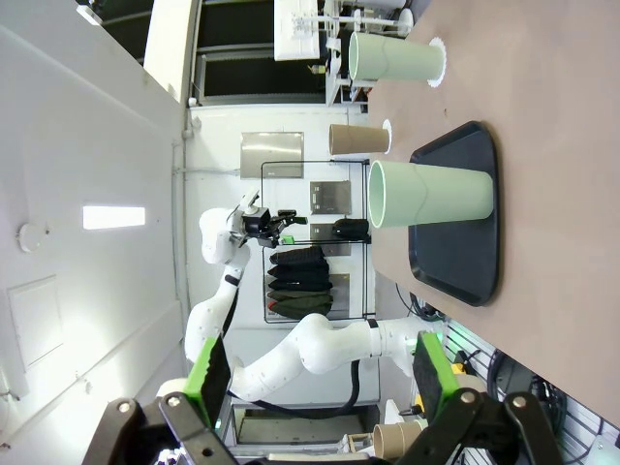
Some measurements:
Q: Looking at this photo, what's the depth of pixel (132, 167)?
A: Around 121.1 in.
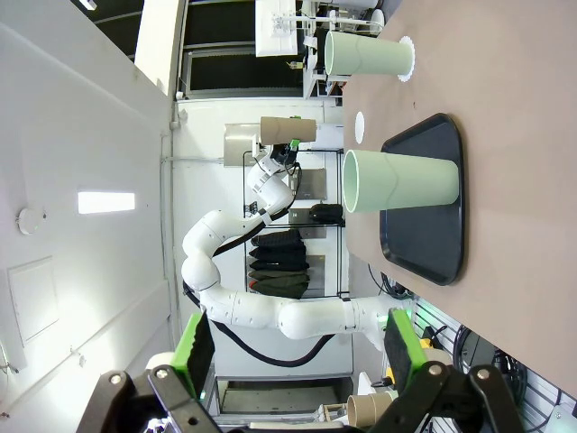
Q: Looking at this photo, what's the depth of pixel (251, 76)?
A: Around 173.7 in.
